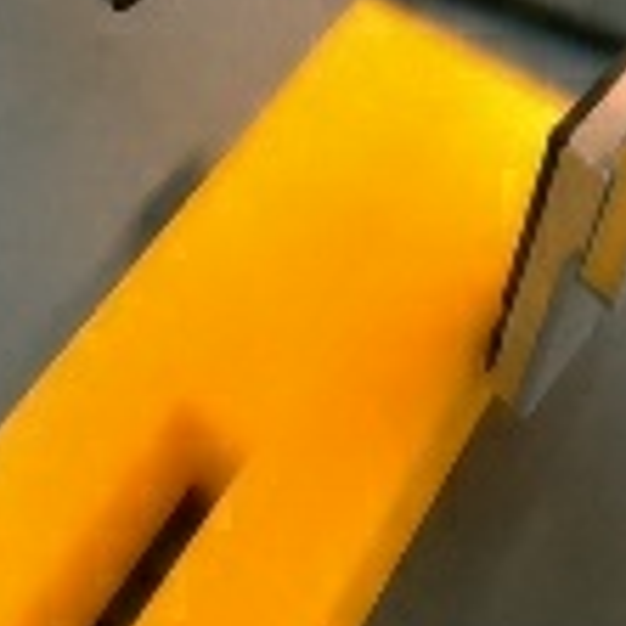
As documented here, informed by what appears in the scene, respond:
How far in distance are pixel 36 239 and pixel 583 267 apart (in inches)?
4.25

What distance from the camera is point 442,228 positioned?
14.5 centimetres

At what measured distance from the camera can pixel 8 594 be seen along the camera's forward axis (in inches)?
4.55

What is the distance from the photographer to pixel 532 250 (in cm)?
11.2

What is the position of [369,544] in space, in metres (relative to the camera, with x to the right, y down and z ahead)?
(0.007, 0.023, 0.119)

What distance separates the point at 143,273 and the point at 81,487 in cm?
3.0

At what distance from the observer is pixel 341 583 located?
11.6cm

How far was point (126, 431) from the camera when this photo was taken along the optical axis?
127 millimetres

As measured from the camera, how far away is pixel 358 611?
123 mm

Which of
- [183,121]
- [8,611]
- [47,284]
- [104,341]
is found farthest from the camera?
[183,121]

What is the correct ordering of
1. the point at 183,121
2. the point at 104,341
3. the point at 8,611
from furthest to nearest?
the point at 183,121, the point at 104,341, the point at 8,611

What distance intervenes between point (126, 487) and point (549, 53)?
0.397 feet

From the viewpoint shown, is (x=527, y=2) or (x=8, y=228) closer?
(x=8, y=228)

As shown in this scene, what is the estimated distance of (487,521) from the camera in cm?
14.3

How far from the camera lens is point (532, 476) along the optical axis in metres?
0.146

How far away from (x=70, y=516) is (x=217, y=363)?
27 millimetres

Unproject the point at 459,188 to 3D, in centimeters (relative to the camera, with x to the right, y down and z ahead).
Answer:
(2.4, -1.6, 14.9)

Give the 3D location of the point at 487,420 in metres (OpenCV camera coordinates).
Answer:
(0.029, 0.014, 0.151)

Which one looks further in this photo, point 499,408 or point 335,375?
point 499,408

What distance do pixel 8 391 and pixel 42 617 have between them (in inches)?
1.81

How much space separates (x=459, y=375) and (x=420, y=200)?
0.027 meters

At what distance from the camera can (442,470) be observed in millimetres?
136

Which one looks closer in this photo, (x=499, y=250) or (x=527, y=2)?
(x=499, y=250)
